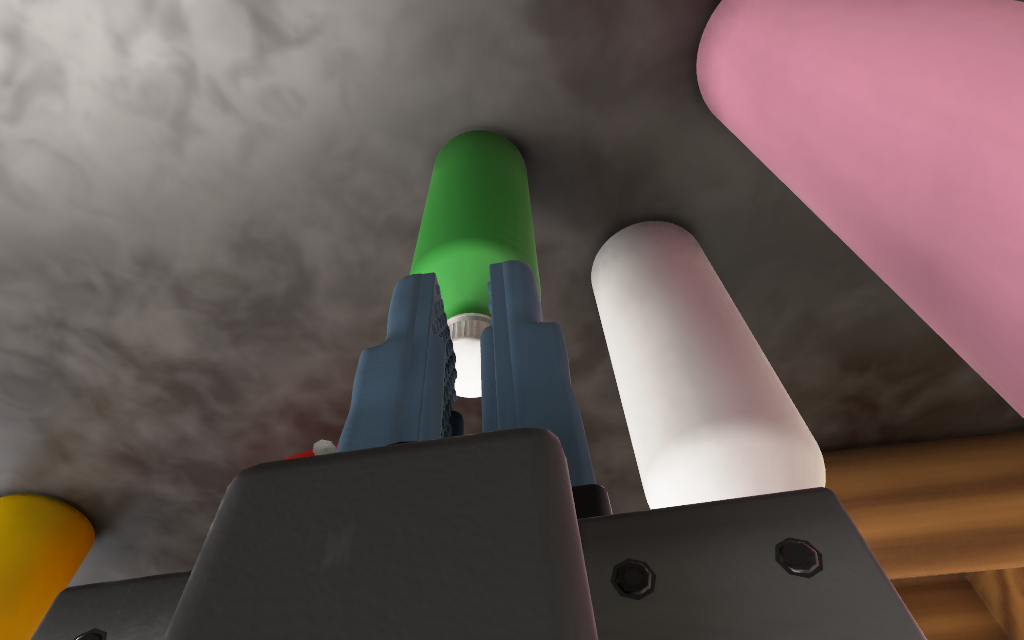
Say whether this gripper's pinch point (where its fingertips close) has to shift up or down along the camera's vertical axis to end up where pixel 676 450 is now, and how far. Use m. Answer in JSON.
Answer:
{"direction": "down", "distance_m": 0.046}

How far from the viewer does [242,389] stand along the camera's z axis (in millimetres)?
395

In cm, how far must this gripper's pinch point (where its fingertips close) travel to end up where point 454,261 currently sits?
4.7

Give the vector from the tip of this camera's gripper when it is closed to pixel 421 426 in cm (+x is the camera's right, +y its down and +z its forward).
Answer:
(-0.5, 2.0, -5.3)

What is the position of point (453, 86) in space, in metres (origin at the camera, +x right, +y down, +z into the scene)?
(-0.028, -0.112, 0.291)

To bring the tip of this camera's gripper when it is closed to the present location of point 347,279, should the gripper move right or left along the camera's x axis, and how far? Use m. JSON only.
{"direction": "left", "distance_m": 0.084}

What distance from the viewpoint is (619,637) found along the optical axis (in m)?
0.061

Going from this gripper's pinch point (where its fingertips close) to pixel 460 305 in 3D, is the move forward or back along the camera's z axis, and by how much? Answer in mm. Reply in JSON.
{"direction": "forward", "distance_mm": 40}

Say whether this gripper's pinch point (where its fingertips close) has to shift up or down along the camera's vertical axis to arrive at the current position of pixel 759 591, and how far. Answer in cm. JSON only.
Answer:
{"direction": "down", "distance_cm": 3.0}

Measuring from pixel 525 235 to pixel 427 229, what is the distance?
36 millimetres

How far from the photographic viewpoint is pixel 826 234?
0.341 m

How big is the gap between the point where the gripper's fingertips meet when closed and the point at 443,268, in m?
0.047

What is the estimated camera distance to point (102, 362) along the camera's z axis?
38.0 cm

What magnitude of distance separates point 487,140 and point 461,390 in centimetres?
14.5

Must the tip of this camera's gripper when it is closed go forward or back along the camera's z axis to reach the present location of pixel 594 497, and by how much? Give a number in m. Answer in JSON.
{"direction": "back", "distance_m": 0.073}

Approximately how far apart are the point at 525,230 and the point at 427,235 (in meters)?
0.037

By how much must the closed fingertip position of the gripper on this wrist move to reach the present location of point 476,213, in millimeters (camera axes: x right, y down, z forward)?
(-2, -37, 62)

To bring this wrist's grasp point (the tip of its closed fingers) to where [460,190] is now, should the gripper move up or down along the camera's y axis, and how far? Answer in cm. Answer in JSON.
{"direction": "up", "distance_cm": 4.9}

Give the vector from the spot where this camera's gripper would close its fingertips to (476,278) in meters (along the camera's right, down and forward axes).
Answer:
(-0.001, -0.012, 0.041)

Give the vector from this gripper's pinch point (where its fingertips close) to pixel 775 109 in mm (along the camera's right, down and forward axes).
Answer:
(98, -68, 44)
